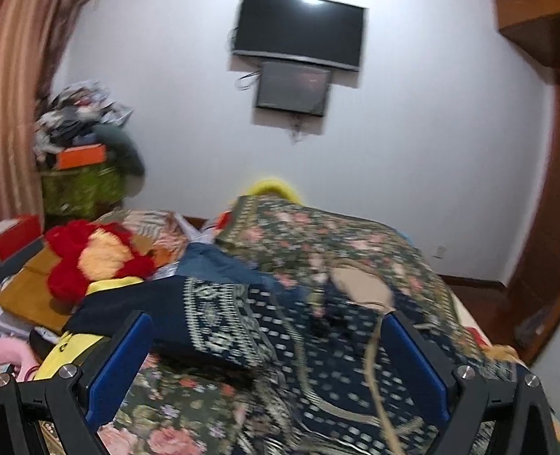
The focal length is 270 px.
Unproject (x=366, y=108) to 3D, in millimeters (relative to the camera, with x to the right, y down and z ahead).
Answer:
(521, -711, 1472)

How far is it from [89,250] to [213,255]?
0.977 feet

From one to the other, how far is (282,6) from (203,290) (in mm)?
1601

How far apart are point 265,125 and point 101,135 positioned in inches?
37.57

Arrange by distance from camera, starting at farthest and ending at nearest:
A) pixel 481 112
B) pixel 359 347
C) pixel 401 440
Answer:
pixel 481 112
pixel 359 347
pixel 401 440

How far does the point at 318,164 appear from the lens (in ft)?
5.261

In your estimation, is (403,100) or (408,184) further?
(408,184)

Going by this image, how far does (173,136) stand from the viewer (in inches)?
61.39

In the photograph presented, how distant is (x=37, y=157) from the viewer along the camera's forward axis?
109.0 centimetres

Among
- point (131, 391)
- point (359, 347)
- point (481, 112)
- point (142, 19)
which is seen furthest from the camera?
point (481, 112)

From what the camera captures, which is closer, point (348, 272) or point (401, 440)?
point (401, 440)

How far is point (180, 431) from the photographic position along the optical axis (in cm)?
24.2

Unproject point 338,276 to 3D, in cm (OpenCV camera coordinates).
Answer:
(12.7, 10.3, 57.1)

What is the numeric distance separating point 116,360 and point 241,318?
32.6cm

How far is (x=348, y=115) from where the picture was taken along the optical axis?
149.2cm

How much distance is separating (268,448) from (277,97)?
1.516 meters

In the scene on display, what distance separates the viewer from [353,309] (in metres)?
0.444

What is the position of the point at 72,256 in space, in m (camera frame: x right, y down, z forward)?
(-0.455, 0.060, 0.473)

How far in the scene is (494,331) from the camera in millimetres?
1297

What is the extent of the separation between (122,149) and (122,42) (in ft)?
2.675

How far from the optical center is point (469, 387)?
6.0 centimetres

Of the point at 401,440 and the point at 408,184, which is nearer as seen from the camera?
the point at 401,440

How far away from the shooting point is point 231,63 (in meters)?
1.403
